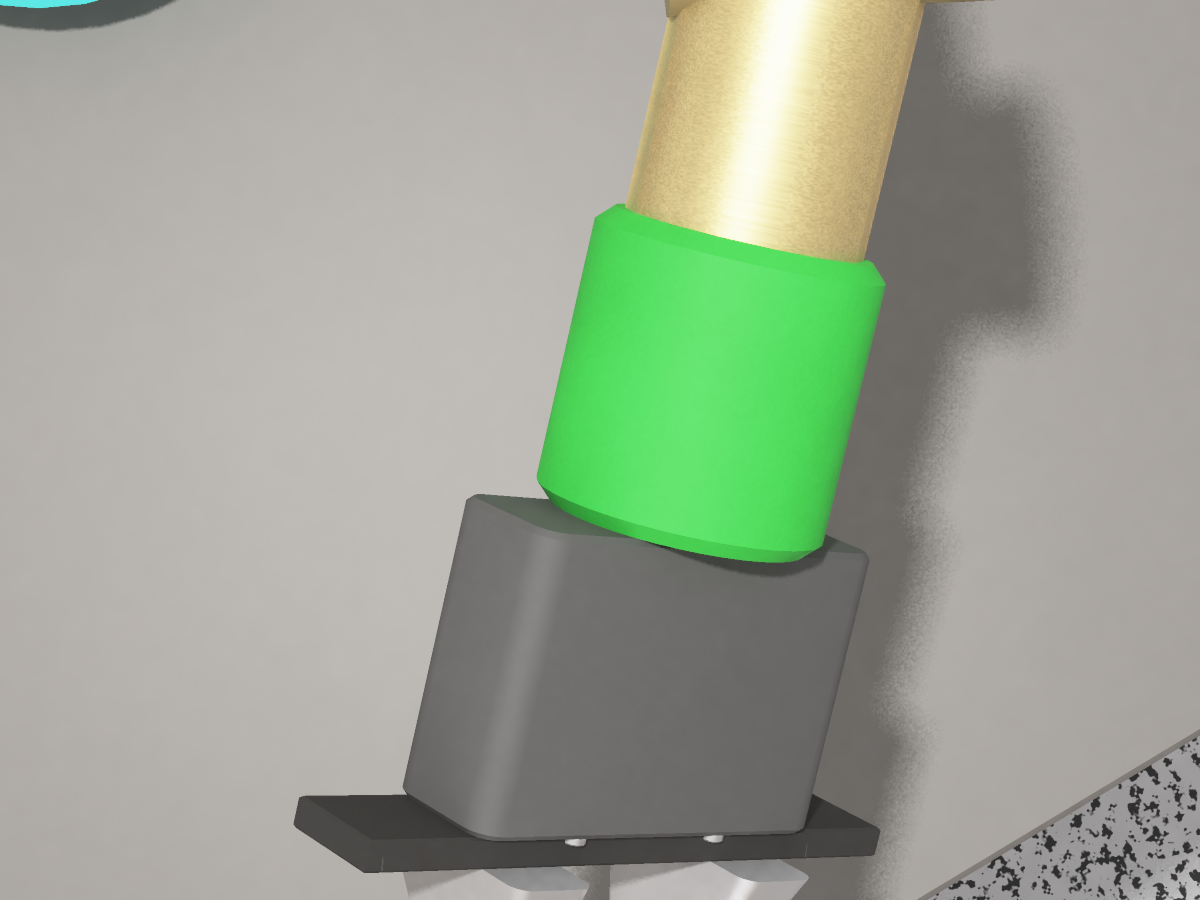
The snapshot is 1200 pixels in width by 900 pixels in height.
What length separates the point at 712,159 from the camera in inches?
19.07

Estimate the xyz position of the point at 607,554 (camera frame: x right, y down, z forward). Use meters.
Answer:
(0.001, 0.018, 0.486)

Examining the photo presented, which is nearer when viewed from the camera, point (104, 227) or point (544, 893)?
point (544, 893)

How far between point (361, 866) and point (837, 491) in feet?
1.352

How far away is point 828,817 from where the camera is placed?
55.4 cm

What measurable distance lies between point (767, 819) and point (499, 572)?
0.267 ft

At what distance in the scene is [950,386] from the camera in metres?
0.869

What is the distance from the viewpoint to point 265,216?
873 mm

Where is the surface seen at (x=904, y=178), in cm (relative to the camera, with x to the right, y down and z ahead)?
(9.5, -8.5, 87.4)

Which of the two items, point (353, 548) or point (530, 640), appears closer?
point (530, 640)

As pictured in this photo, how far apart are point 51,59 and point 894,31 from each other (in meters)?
0.452

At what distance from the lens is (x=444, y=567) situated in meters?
0.864

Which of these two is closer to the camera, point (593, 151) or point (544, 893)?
point (544, 893)

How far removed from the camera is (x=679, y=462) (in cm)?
48.5

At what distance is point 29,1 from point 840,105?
424 millimetres

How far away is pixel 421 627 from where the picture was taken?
33.98 inches

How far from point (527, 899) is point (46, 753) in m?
0.406

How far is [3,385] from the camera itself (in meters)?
0.869

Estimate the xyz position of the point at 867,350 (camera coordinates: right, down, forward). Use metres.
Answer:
(0.048, -0.018, 0.501)

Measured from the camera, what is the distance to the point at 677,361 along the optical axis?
1.585 feet

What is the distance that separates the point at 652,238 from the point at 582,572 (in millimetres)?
59
